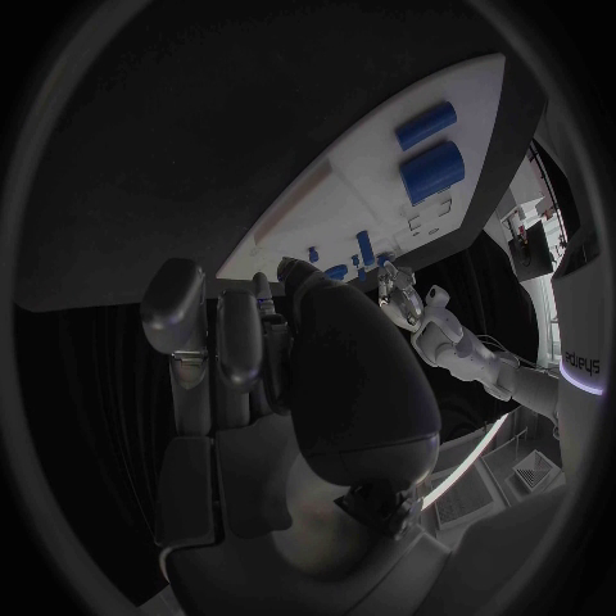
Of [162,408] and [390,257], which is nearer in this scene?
[390,257]

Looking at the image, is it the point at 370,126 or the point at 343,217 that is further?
the point at 343,217

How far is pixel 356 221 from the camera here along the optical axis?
19.4 cm

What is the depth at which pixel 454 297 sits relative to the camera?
95.2 centimetres

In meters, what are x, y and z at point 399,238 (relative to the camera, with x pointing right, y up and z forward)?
(0.180, 0.104, 0.283)

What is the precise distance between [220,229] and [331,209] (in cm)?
12.3

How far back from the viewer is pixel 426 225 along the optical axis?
0.816 feet

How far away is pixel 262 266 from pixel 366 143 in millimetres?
204

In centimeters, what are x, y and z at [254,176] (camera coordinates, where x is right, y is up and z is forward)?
(-4.1, 8.9, 12.8)

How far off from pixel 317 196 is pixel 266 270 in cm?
16.7

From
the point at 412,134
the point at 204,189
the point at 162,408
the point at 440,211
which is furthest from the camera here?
the point at 162,408

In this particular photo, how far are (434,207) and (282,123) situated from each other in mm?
209

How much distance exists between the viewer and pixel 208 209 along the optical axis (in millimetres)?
143

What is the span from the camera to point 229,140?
92mm

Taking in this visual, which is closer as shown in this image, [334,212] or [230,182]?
[230,182]

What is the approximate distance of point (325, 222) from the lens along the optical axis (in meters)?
0.182

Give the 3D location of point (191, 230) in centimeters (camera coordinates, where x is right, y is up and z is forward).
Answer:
(-12.1, 6.7, 15.7)

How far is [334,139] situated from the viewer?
0.367 feet

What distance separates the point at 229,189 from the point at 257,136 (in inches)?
1.92

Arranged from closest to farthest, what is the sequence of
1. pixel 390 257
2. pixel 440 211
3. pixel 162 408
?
pixel 440 211 → pixel 390 257 → pixel 162 408

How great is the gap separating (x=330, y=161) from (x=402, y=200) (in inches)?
5.13

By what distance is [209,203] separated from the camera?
13.6 centimetres

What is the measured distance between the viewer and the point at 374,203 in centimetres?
18.8
